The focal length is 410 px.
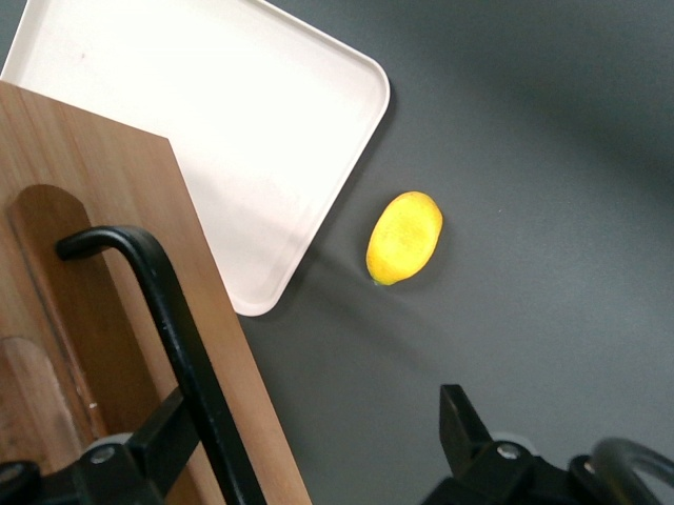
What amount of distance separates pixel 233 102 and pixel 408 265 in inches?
9.06

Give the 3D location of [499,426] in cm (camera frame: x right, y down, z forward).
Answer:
(15.0, 16.6, 38.4)

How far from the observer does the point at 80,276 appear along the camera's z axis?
0.499ft

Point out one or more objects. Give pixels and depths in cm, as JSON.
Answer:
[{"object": "handle", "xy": [170, 316], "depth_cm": 13.0}, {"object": "yellow lemon", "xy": [404, 239], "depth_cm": 34.0}]

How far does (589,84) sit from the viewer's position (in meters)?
0.339

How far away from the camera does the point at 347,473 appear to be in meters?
0.418

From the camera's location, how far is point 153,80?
404mm

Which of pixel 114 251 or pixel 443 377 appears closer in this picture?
pixel 114 251

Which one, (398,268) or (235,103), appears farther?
(235,103)

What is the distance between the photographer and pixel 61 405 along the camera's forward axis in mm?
128

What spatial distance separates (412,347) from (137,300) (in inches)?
10.85

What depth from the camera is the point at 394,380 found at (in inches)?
15.65

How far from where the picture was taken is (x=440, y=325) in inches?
15.11

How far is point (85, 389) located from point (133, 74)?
1.233 feet

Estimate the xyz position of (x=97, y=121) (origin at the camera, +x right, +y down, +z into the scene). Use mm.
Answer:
(-120, -65, 198)

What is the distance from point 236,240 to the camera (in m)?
0.406

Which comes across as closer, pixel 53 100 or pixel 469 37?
pixel 53 100

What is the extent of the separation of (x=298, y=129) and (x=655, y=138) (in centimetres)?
30.7
